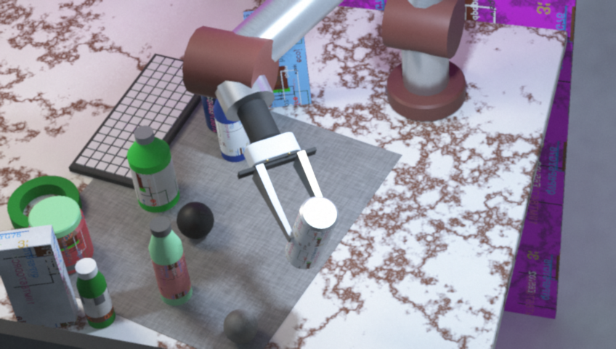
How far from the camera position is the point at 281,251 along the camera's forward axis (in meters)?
2.131

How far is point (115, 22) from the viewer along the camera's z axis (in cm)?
256.2

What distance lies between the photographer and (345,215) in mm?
2171

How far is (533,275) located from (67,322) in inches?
47.23

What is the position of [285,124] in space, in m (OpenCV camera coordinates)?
(-0.038, -0.083, 2.328)

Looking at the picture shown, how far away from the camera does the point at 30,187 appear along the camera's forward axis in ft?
7.357

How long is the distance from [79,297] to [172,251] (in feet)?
0.651

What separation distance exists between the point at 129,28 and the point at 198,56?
0.598 metres

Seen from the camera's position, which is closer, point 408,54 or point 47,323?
point 47,323

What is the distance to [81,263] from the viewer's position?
78.30 inches

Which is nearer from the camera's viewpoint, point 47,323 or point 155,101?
point 47,323

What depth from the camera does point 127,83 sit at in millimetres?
2438

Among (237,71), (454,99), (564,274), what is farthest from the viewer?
(564,274)

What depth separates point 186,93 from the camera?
7.807 ft

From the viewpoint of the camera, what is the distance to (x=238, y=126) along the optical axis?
7.295 ft

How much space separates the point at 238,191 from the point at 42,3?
2.153 ft

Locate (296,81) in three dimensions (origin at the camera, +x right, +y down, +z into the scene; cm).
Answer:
(-2.0, -15.6, 232.0)

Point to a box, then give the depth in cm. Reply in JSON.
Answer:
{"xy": [37, 278], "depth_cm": 198.3}
